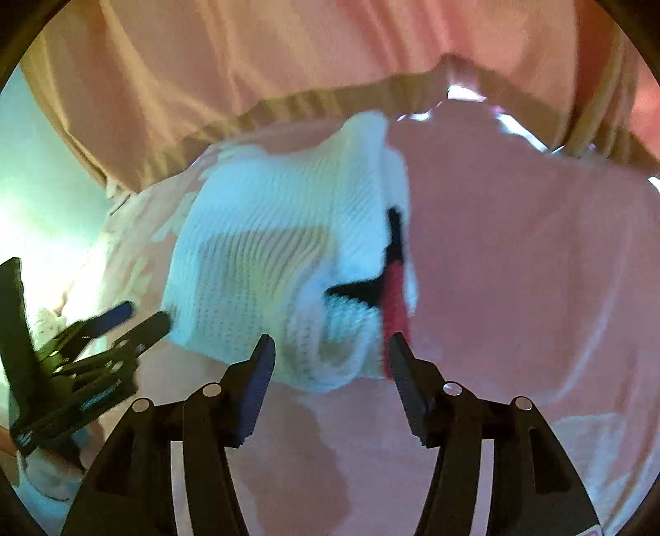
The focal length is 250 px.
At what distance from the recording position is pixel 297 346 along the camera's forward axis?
0.416ft

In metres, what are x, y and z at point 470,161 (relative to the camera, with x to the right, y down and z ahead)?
(0.169, -0.140, 0.251)

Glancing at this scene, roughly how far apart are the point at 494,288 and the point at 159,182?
649 millimetres

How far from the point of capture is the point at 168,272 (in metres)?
0.283

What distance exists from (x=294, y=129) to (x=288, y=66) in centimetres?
12.4

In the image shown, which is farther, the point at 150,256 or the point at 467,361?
the point at 150,256

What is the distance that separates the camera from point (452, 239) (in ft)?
0.659

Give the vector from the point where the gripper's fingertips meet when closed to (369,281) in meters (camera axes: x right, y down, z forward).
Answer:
(0.021, -0.034, 0.012)

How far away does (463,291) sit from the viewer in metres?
0.177

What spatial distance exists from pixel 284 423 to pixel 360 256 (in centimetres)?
13.8

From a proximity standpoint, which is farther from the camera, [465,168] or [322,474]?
[465,168]

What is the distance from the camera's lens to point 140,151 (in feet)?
1.299

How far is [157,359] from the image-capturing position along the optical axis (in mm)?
210

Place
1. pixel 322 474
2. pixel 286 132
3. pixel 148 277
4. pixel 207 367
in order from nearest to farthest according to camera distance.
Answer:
pixel 322 474 < pixel 207 367 < pixel 148 277 < pixel 286 132

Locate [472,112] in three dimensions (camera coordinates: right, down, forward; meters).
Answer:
(0.237, -0.275, 0.308)

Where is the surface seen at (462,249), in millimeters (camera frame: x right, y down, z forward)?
(111, -23, 193)

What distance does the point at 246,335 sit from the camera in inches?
6.08

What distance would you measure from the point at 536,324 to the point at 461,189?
0.154 m

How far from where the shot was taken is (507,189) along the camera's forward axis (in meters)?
0.216

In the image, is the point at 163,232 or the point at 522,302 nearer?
the point at 522,302

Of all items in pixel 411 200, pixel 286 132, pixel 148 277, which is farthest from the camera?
pixel 286 132

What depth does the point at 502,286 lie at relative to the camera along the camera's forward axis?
0.549 feet

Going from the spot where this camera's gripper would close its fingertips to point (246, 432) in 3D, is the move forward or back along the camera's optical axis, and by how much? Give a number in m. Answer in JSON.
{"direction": "back", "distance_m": 0.063}

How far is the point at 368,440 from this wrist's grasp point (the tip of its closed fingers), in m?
0.082

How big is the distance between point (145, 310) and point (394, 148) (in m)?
0.388

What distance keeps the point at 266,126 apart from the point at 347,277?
407 mm

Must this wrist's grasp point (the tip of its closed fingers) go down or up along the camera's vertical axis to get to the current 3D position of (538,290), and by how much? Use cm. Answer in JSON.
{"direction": "up", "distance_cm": 2.6}
